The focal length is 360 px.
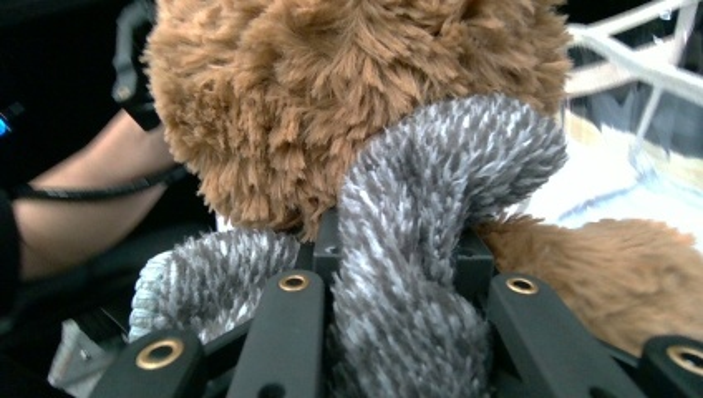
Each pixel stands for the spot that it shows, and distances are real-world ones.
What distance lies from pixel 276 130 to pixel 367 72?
0.089 ft

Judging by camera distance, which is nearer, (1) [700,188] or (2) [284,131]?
(2) [284,131]

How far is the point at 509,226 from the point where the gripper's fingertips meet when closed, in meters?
0.044

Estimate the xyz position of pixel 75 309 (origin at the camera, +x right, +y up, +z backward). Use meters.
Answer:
(-0.311, -0.125, -0.403)

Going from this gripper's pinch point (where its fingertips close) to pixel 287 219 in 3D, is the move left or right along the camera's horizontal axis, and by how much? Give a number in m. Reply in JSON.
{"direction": "left", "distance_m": 0.028}

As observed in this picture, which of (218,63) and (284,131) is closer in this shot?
(284,131)

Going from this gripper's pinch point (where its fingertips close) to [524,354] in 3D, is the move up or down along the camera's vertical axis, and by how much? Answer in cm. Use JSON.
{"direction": "down", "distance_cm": 1.8}

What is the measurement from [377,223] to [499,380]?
0.124 feet

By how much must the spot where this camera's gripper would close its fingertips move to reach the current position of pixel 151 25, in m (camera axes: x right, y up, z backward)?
(-0.109, 0.094, -0.068)

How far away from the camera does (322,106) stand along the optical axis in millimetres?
90

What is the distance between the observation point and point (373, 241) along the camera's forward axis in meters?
0.075

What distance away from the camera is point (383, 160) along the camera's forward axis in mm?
85

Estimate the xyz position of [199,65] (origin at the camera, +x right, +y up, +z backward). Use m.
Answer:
(-0.048, 0.042, -0.114)

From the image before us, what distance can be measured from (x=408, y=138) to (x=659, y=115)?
41.7 centimetres

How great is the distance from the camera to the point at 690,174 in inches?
15.43

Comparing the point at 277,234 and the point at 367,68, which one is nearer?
the point at 367,68

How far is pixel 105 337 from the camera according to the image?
4.076 ft

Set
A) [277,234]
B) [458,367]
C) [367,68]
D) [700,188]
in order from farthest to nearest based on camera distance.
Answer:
[700,188], [277,234], [367,68], [458,367]

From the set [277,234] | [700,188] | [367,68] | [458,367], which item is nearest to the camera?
[458,367]

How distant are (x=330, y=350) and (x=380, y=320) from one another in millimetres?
11

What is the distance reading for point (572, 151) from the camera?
47.8 centimetres

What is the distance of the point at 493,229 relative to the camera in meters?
0.116

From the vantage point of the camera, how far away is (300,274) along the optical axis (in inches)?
2.98

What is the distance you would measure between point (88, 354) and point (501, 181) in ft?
5.146

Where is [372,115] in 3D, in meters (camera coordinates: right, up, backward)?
(0.005, 0.021, -0.089)

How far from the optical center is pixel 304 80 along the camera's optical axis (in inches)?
3.70

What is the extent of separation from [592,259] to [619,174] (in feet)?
1.355
